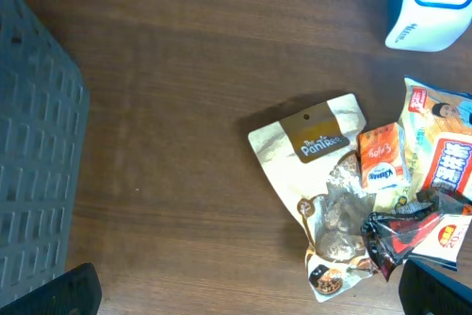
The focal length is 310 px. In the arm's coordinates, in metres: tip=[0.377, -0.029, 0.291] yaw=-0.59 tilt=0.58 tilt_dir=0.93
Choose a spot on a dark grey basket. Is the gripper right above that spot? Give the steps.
Dark grey basket: at (18, 90)
Spot straight below the gripper: (241, 225)
Error right in the image ≈ -0.187 m
Error up in the image ≈ 0.116 m
Image right, in the arm's axes = (cos(yaw), sin(yaw)) = (cos(-0.59), sin(-0.59)) = (0.831, -0.556)
Image up, in the arm's axes = (-sin(yaw), cos(yaw)) = (0.556, 0.831)
Move = error right × image right + error up × image up = -0.187 × (0.831, -0.556) + 0.116 × (0.556, 0.831) = (-0.091, 0.200) m
New position = tip + move = (0.377, -0.029) + (-0.091, 0.200) = (0.286, 0.171) m
Distance to move = √((-0.091)² + 0.200²) = 0.220 m
Lined up (within 0.02 m)? 0.220 ≥ 0.02, so no
